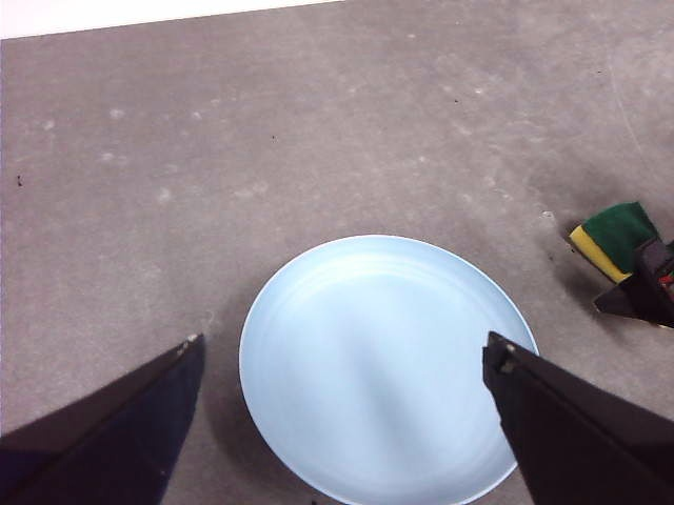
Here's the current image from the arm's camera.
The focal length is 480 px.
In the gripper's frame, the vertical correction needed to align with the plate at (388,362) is 11.7cm down.
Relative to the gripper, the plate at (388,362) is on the right.
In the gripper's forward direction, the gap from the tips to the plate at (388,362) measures 17.2cm.
